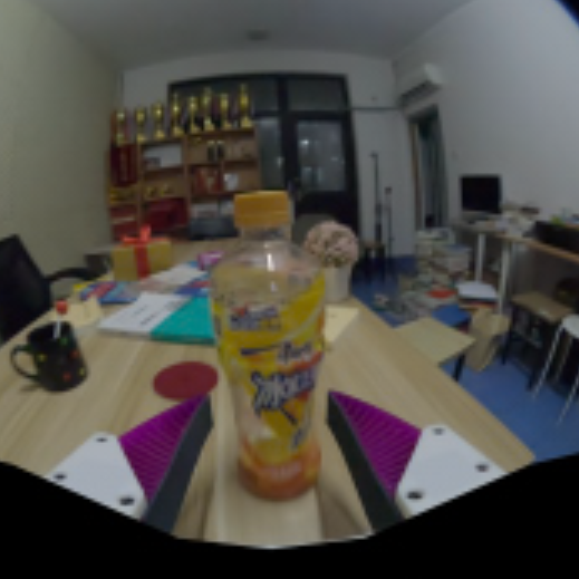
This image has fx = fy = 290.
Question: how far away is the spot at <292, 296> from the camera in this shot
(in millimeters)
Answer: 147 mm

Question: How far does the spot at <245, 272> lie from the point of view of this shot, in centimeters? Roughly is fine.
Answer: 15 cm

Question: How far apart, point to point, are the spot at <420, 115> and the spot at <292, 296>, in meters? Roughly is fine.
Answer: 4.00 m

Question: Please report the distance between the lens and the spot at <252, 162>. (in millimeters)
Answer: 3150 mm

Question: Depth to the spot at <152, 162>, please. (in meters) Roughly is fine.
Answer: 2.91 m

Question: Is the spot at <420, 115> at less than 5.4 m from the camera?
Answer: yes

